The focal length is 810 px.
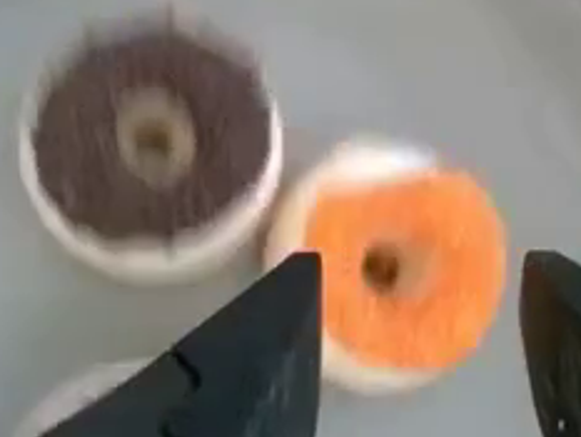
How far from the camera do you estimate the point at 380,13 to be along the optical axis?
18.2cm

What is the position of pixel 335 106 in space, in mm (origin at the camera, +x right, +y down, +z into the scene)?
(10, -25, 179)

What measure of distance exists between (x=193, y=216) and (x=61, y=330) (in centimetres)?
3.4

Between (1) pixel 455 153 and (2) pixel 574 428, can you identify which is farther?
(1) pixel 455 153

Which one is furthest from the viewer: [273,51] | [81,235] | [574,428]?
[273,51]

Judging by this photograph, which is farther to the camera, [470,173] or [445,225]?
[470,173]

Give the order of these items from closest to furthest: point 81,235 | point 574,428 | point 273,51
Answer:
point 574,428 → point 81,235 → point 273,51

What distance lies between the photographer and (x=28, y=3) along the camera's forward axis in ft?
0.516

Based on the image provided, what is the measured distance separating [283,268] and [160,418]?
0.037m

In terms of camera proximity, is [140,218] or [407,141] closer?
[140,218]

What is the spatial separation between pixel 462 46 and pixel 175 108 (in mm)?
74

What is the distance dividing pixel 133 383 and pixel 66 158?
84 mm

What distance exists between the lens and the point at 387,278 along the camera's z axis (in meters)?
0.160

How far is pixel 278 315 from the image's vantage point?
0.085m

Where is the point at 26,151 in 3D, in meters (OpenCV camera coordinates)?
(-0.047, -0.012, 0.146)

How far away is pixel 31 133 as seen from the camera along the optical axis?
0.146m

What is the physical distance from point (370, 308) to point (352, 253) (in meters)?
0.011

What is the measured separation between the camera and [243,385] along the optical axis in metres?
0.069

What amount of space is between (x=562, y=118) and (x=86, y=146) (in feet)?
0.366

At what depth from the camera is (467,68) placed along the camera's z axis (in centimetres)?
18.7

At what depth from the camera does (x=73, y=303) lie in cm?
15.7

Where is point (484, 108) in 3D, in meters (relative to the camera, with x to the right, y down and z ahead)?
(0.046, -0.026, 0.189)

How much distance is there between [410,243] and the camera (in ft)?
0.520
